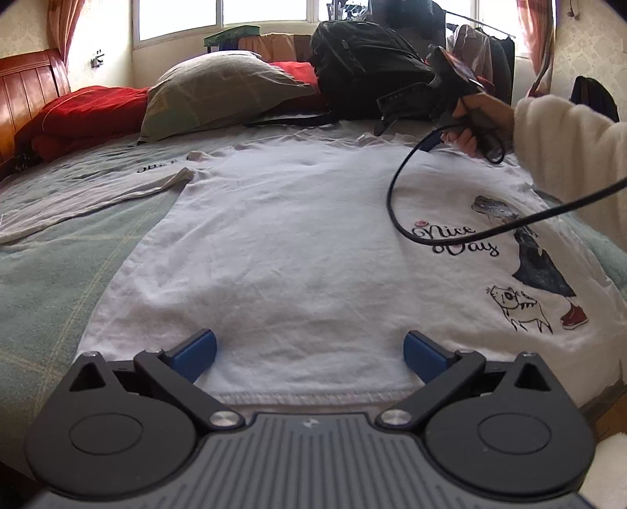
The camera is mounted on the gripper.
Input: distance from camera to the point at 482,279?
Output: 186 millimeters or so.
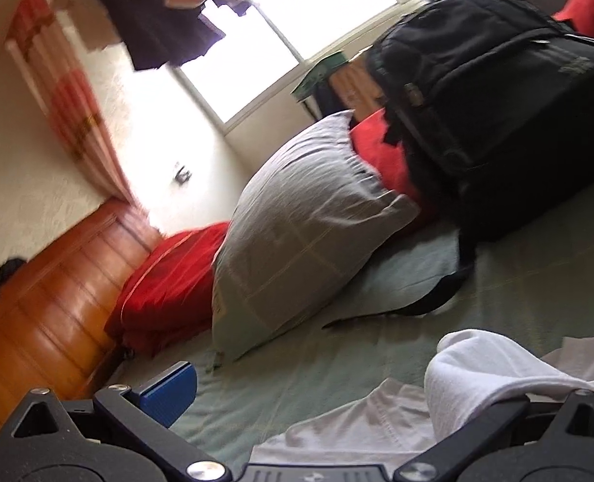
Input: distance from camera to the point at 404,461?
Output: 230 millimeters or so.
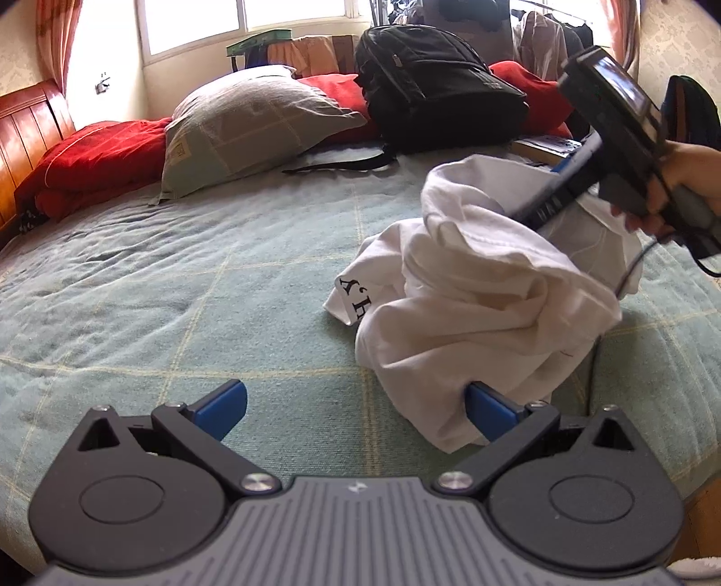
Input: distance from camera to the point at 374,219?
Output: 417 millimeters or so.
